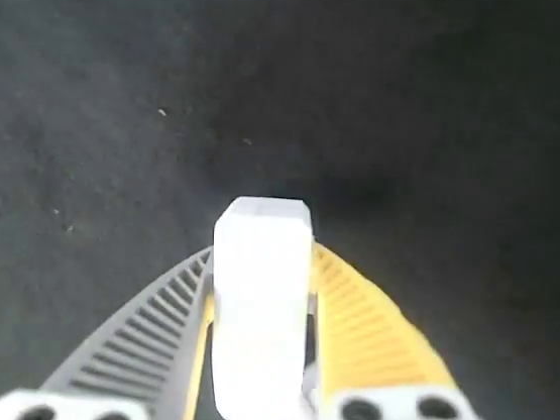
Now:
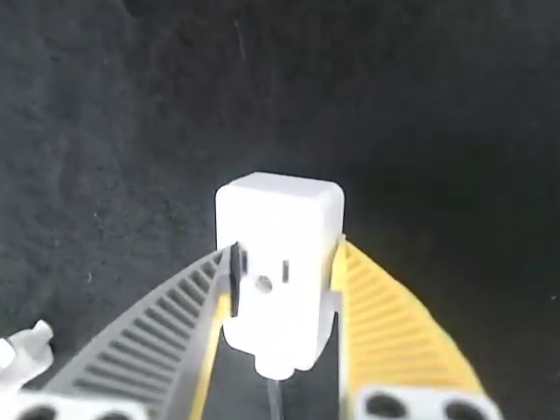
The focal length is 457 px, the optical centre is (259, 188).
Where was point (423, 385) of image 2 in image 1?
on the gripper
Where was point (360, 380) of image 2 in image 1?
on the gripper
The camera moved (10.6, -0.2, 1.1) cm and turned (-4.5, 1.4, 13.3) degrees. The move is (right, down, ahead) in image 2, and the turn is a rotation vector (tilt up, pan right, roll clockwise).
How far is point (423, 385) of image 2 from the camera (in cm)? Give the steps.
In image 1: it moves with the camera, so can't triangulate
Estimated depth ~ 8.1 cm
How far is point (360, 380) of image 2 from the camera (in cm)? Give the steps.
In image 1: it moves with the camera, so can't triangulate
Estimated depth ~ 8.2 cm
